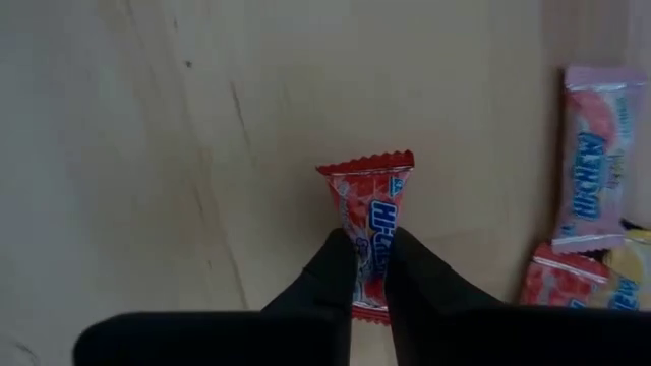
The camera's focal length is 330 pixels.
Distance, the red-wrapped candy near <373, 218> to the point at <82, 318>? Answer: 10.9cm.
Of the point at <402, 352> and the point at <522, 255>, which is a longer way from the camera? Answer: The point at <522, 255>.
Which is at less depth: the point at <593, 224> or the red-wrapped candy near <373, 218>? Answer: The red-wrapped candy near <373, 218>.
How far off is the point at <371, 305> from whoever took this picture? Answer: 9.3cm.
